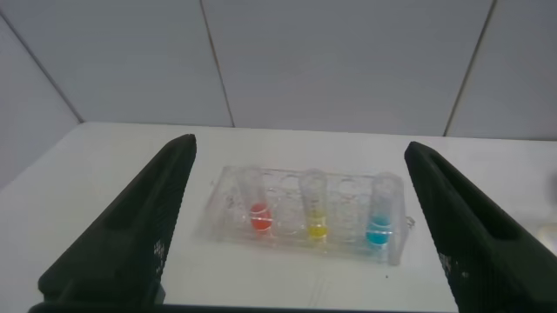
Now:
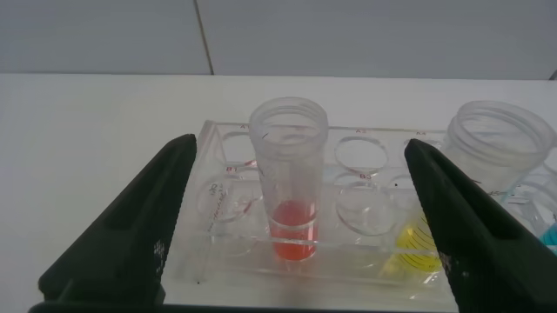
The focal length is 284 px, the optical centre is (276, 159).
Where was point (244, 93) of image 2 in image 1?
[252, 142]
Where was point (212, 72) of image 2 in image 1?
[233, 125]
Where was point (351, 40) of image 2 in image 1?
[315, 112]
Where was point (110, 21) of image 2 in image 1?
[176, 99]
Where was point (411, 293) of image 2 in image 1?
[315, 251]
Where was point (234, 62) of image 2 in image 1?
[247, 121]
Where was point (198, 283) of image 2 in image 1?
[219, 242]
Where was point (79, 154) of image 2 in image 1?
hidden
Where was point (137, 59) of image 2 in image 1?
[189, 118]
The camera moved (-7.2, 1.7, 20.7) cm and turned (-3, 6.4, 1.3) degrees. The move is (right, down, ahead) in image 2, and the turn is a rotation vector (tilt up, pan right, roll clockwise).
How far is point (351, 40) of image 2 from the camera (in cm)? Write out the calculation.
Match in image 1: (315, 112)
Lens distortion: small
With the camera's turn undone = (315, 112) rotated by (3, -6.4, -1.3) degrees = (282, 97)
Disparity in x = 282 - 351 = -69 px
Pixels from centre = 282 - 276 = 6 px
Depth = (focal length * move right - pixels from centre * move ahead) / disparity = (284 * (-7.2) - 6 * 20.7) / (-69) = (-2044.8 - 124.2) / (-69) = -2169 / (-69) = 31.4 cm
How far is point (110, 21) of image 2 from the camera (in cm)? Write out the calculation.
Match in image 1: (176, 99)
Lens distortion: small
With the camera's turn undone = (176, 99) rotated by (3, -6.4, -1.3) degrees = (136, 83)
Disparity in y = 83 - 21 = 62 px
Pixels from centre = 83 - 159 = -76 px
Depth = (focal length * move down - pixels from centre * move ahead) / disparity = (284 * 1.7 - (-76) * 20.7) / 62 = (482.8 - (-1573.2)) / 62 = 2056 / 62 = 33.2 cm
